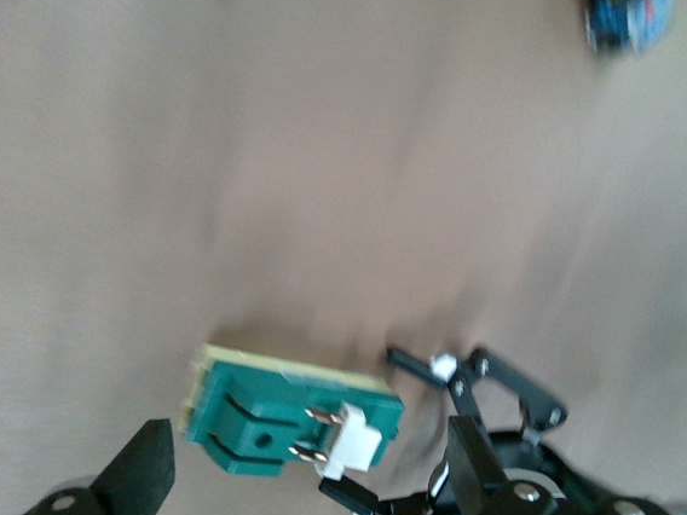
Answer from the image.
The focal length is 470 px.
depth order the surface at 76,23 vs the surface at 567,472 - farther	surface at 567,472
distance between the surface at 96,491 and the surface at 385,256 (mm)	191
distance from camera to the surface at 318,366 (mm)	279
the surface at 385,256 depth (mm)	275
the surface at 18,221 camera depth (mm)	195
farther of the surface at 96,491 and the surface at 98,173	surface at 98,173
